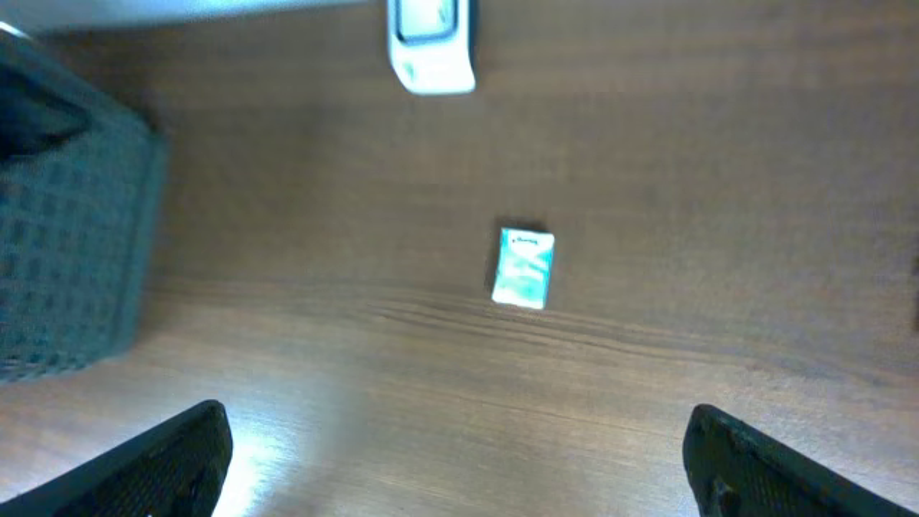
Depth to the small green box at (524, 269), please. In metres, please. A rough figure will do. It's roughly 0.47 m from the lens.
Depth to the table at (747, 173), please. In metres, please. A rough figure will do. It's roughly 0.45 m from the lens.
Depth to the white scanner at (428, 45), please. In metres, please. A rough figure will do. It's roughly 0.50 m from the lens.
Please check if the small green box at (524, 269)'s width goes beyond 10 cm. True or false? False.
